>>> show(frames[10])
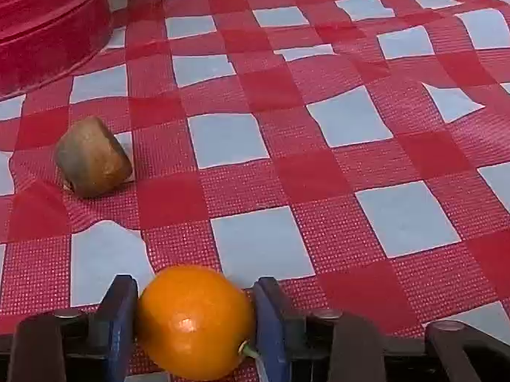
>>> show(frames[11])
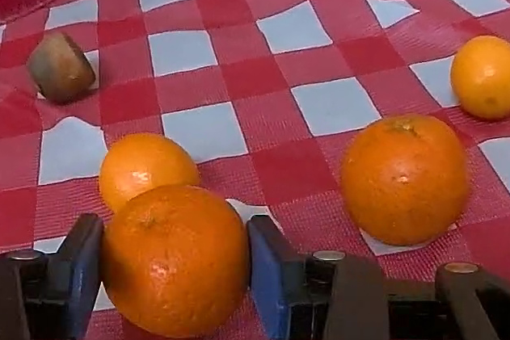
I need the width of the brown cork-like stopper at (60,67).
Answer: 0.031 meters
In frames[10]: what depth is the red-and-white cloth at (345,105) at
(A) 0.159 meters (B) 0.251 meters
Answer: (B)
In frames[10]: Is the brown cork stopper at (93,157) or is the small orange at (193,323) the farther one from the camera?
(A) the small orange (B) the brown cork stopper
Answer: (B)
